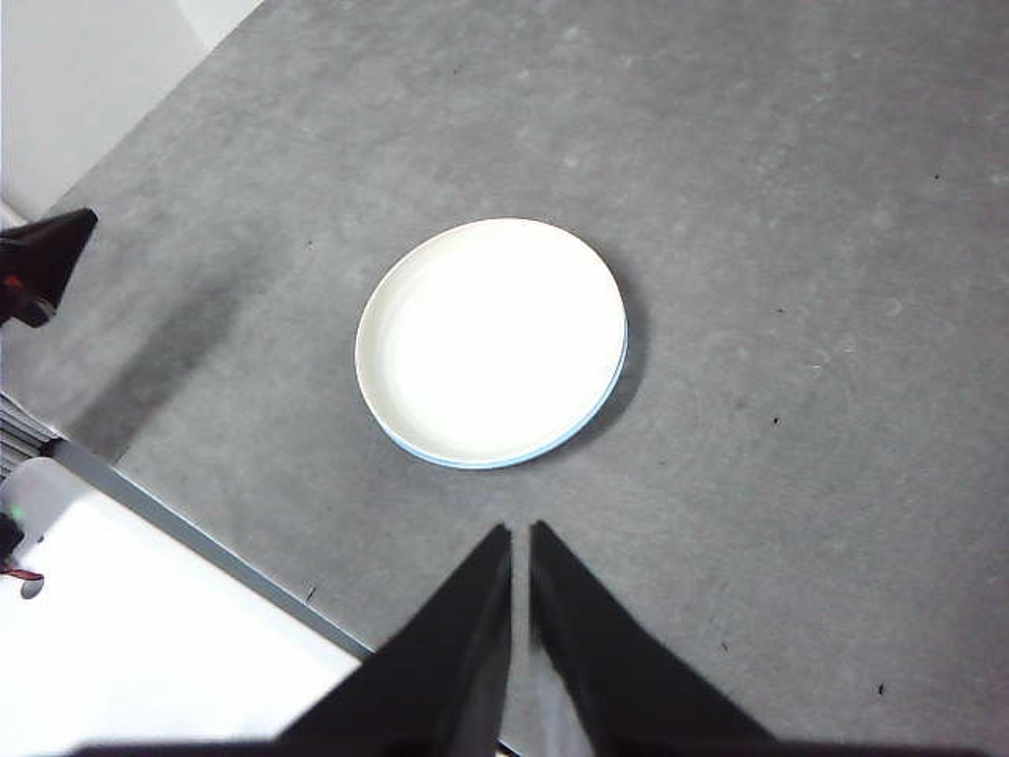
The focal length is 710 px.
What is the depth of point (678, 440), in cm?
47.3
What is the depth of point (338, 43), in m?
0.80
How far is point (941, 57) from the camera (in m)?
0.59
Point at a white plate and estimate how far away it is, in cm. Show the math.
Pixel: (492, 339)
Edges: (367, 406), (615, 282)
Apparent span = sqrt((615 - 367)^2 + (406 - 282)^2) = 277 px
Physical span ≈ 20.2 cm
Distance from the camera = focal length * physical span / apparent span = 710 * 20.2 / 277 = 51.8 cm
